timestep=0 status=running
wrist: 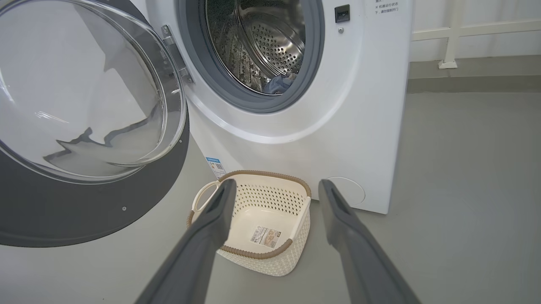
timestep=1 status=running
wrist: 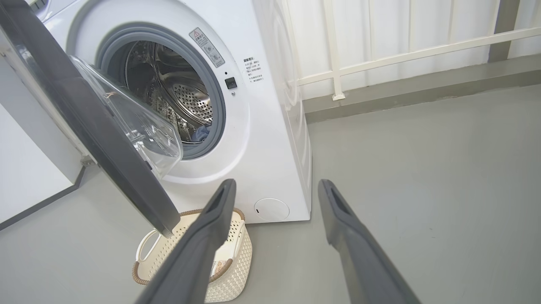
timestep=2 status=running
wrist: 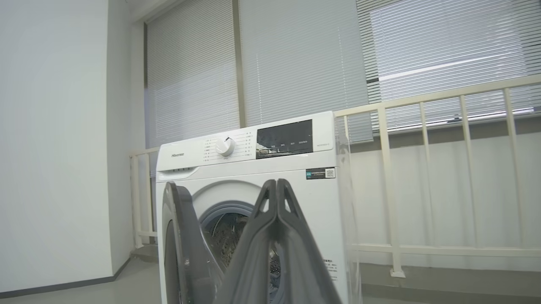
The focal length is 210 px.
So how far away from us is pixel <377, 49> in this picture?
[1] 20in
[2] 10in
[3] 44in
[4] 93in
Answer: [3]
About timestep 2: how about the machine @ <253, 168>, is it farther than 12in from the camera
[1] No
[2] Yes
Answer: [2]
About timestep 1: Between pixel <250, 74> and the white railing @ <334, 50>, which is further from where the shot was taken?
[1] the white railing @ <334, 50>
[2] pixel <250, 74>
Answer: [1]
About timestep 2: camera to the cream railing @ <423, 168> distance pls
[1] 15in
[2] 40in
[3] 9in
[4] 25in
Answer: [2]
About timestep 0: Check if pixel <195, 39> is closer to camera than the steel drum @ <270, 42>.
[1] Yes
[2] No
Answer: [1]
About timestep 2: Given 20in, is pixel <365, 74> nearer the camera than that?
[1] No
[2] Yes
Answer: [1]
